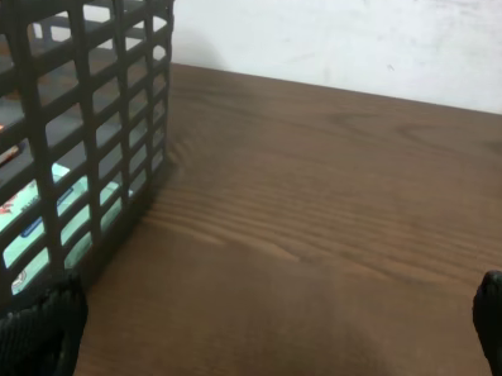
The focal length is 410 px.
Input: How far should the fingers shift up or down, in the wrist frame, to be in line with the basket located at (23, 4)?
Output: You need 5.4 cm up.
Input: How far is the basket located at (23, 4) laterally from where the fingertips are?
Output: Estimate: 9.4 cm to the left.
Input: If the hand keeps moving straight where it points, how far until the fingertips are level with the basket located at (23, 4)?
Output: 9.0 cm more.
